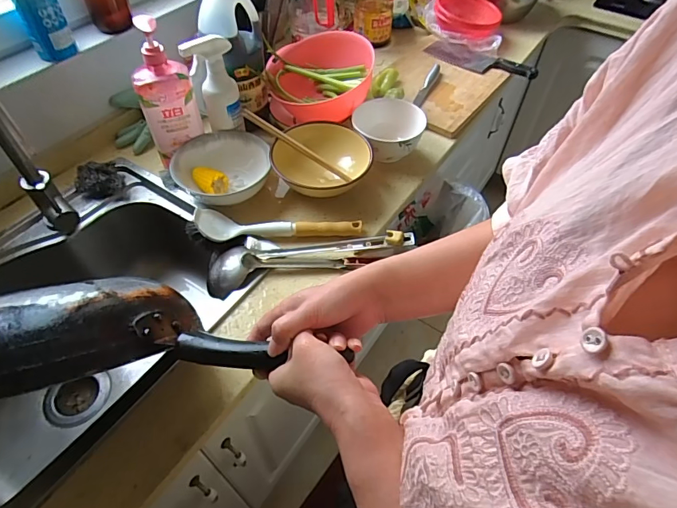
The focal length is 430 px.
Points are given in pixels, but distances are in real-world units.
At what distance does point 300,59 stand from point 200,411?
699mm

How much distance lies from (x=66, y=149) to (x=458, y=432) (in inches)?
33.30

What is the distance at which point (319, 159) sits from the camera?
78.2 centimetres

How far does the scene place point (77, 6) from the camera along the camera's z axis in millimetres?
723

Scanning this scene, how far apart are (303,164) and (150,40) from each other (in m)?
0.31

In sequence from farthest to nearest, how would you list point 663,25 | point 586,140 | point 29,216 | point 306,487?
point 306,487, point 29,216, point 586,140, point 663,25

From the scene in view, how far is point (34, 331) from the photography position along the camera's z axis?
388 millimetres

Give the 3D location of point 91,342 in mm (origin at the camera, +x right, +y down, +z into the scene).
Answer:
(-229, 82, 402)

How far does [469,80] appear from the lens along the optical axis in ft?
3.35

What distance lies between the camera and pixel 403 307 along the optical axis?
414mm

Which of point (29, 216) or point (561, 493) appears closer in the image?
point (561, 493)

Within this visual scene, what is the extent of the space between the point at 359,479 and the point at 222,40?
0.68 m

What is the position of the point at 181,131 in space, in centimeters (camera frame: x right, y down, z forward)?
(-27.6, -21.6, 76.4)

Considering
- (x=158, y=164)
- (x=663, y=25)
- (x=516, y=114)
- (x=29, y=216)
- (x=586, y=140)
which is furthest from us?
(x=516, y=114)

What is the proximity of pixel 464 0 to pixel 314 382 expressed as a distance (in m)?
1.16

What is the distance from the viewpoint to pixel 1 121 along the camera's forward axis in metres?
0.44

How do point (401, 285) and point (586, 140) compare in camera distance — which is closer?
point (586, 140)

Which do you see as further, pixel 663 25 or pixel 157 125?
pixel 157 125

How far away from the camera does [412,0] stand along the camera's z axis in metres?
1.13

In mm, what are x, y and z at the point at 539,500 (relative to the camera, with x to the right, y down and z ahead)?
(84, 103, 182)

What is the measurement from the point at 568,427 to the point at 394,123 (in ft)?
2.52

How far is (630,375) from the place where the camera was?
0.517 ft

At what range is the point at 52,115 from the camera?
2.605 ft
